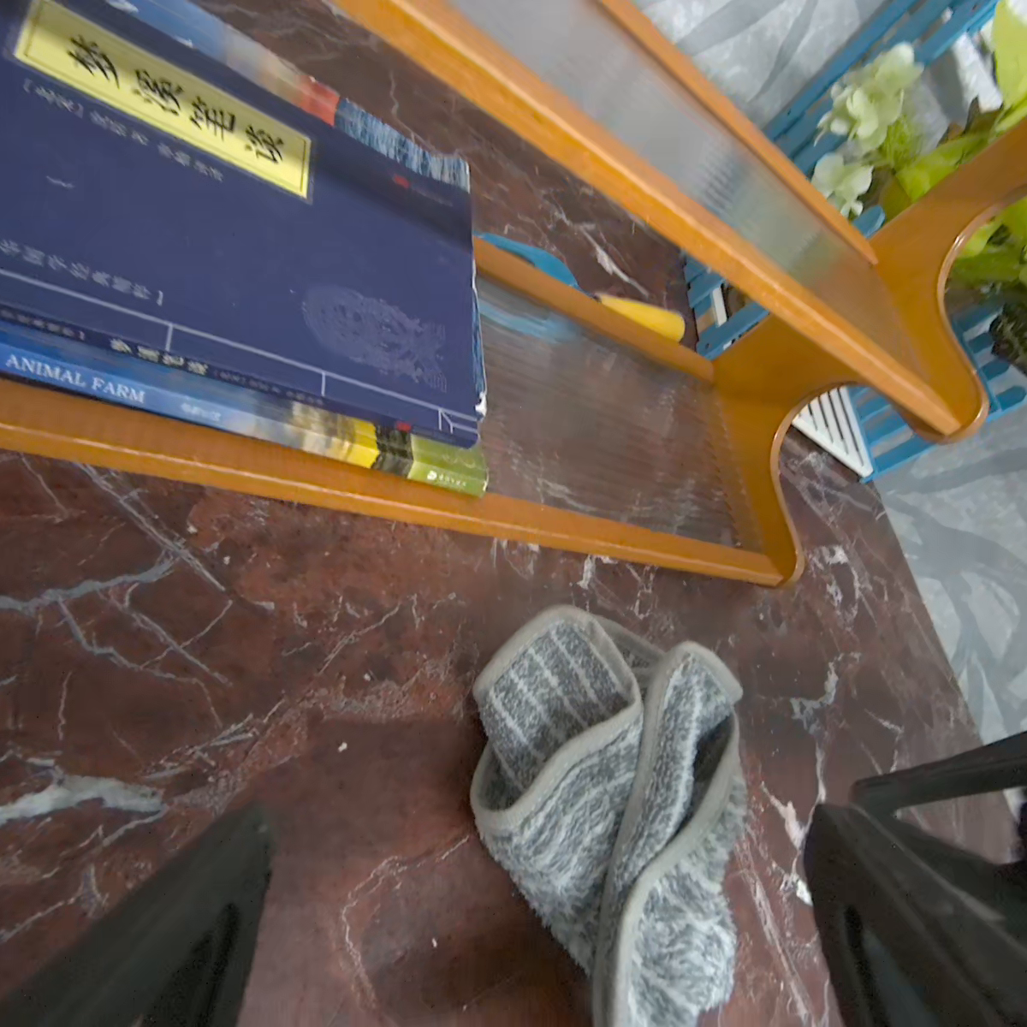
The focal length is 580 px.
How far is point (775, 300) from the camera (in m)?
0.227
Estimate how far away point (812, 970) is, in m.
0.312
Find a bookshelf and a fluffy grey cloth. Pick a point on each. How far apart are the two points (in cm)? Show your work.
Bookshelf: at (652, 486), depth ~ 39.9 cm
Fluffy grey cloth: at (606, 779), depth ~ 21.6 cm
Offset in the image plane ~ 12.2 cm
Depth offset = 39.9 - 21.6 = 18.3 cm
Total distance = sqrt(offset in the image plane**2 + depth offset**2) = sqrt(12.2**2 + 18.3**2) = 22.0 cm
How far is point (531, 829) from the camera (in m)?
0.203
